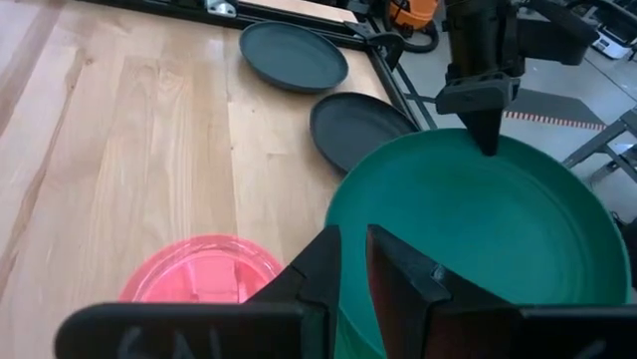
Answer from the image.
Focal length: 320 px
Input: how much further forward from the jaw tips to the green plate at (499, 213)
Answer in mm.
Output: Approx. 189 millimeters.
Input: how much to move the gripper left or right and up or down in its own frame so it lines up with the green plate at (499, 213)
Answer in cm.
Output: It's 16.6 centimeters to the right and 8.6 centimeters down.
